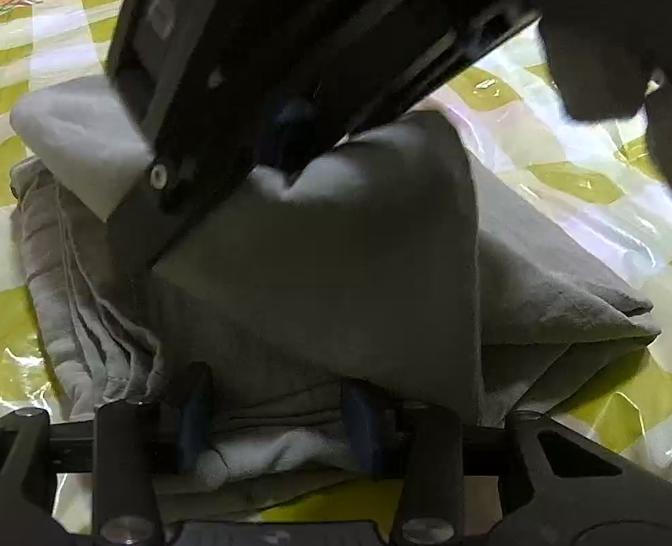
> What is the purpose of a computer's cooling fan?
A cooling fan moves air through the computer to carry heat away from its components.
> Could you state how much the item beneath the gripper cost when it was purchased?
The photo does not show its price, so I cannot tell.
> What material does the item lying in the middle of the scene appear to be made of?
It appears to be made of woven fabric.
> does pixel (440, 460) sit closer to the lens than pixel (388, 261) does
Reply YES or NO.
YES
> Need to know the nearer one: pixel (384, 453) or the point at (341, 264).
pixel (384, 453)
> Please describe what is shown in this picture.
The picture shows a folded grey cloth item lying on a shiny yellow-green and white patterned surface, with black robotic gripper parts at the top and bottom of the view.
